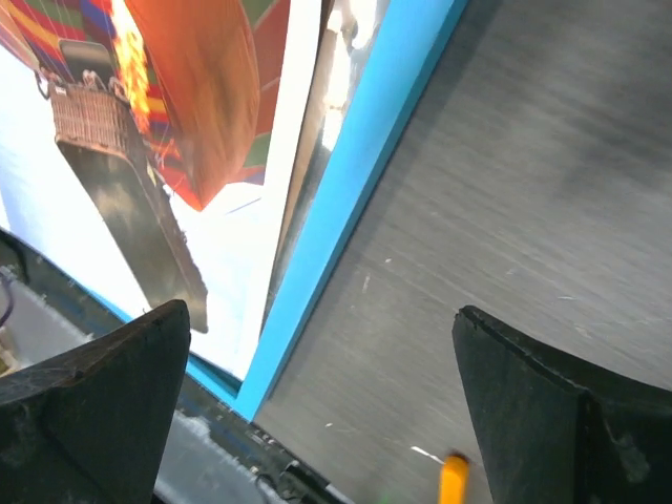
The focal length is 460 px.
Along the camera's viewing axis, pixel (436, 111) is 0.18 m out.
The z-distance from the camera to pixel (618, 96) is 0.15 m.
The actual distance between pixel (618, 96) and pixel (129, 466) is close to 0.18 m.
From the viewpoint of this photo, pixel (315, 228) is 0.25 m away.
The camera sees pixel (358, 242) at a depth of 0.25 m.
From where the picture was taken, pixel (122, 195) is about 0.34 m away.
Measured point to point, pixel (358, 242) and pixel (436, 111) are 0.09 m apart.
